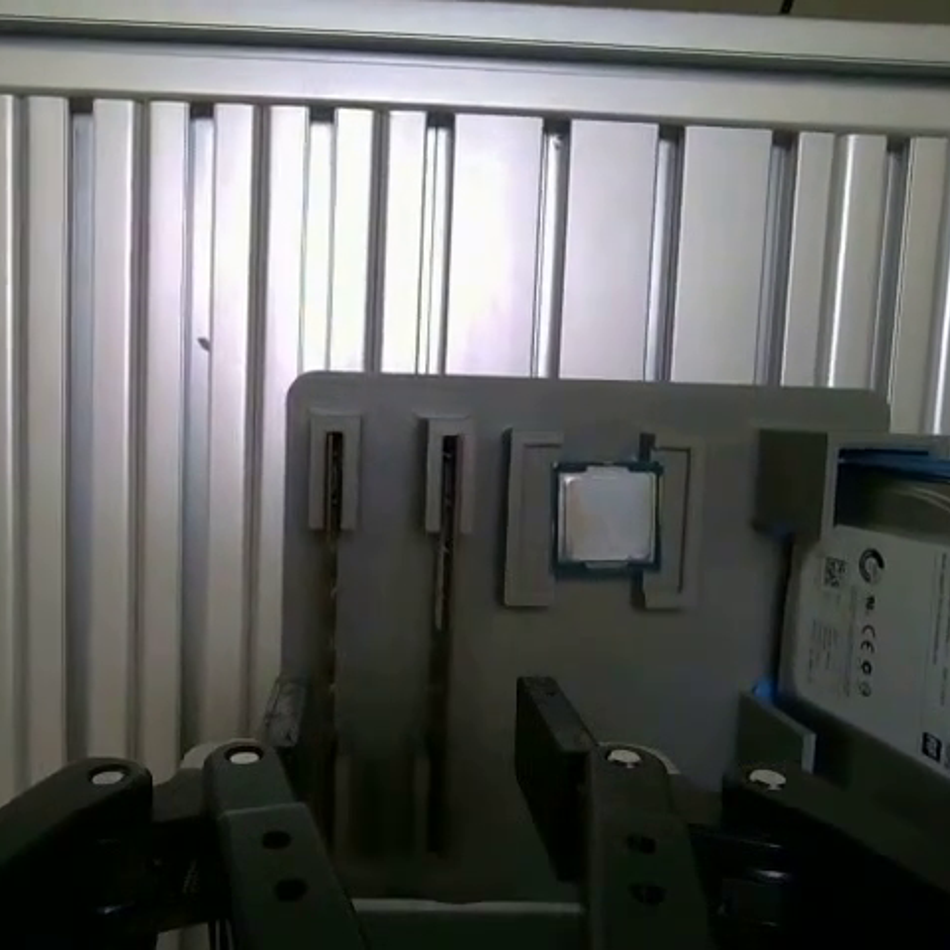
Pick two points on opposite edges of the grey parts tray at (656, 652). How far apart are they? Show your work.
Actual size: about 16.9 cm
Opposite edges: (284, 634), (770, 646)
Size in the image = sqrt((770 - 284)^2 + (646 - 634)^2) = 486 px
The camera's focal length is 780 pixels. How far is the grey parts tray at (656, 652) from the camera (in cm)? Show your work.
Depth = focal length * actual size / size in the image = 780 * 16.9 / 486 = 27.1 cm
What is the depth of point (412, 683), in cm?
26.8
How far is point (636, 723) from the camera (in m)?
0.272
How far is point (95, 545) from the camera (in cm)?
26.8
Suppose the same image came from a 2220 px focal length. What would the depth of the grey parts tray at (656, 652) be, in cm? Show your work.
Depth = focal length * actual size / size in the image = 2220 * 16.9 / 486 = 77.2 cm
